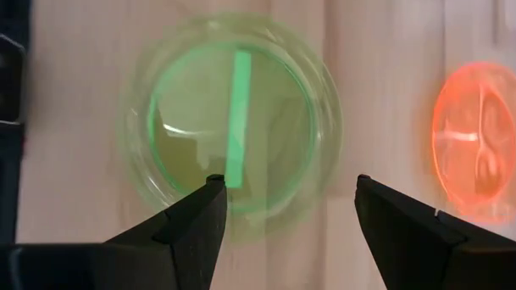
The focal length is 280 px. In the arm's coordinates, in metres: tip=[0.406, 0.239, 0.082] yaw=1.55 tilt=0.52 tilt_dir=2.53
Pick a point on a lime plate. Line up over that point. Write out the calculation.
Lime plate: at (230, 119)
Going straight down, the gripper lands at: (243, 172)
Offset right in the image ≈ -0.009 m
Offset up in the image ≈ 0.038 m
Image right, in the arm's axes = (cos(yaw), sin(yaw)) = (cos(1.55), sin(1.55)) = (0.021, 1.000)
Image up, in the arm's axes = (-sin(yaw), cos(yaw)) = (-1.000, 0.021)
Move = offset right × image right + offset up × image up = -0.009 × (0.021, 1.000) + 0.038 × (-1.000, 0.021) = (-0.038, -0.008) m
Target = tip + move = (0.406, 0.239) + (-0.038, -0.008) = (0.368, 0.231) m
Length of the move = √((-0.038)² + (-0.008)²) = 0.039 m
Lined up to begin with (within 0.02 m)? 0.039 ≥ 0.02, so no
